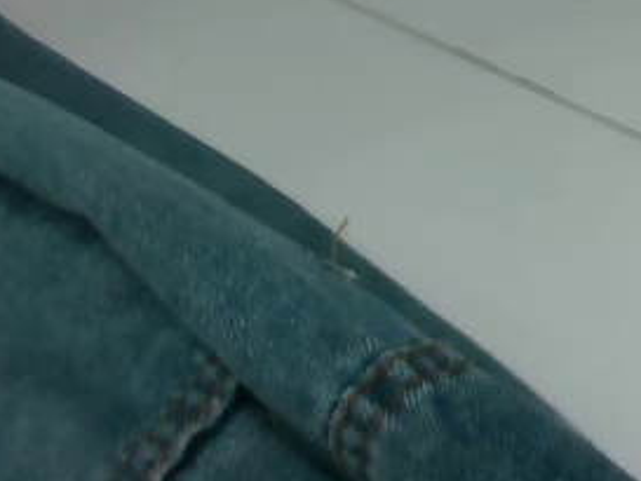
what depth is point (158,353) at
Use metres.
0.366
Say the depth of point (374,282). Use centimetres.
41.4
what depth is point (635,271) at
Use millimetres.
416
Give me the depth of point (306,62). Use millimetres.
516
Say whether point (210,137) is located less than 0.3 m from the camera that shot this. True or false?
False
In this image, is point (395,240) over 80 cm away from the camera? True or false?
False
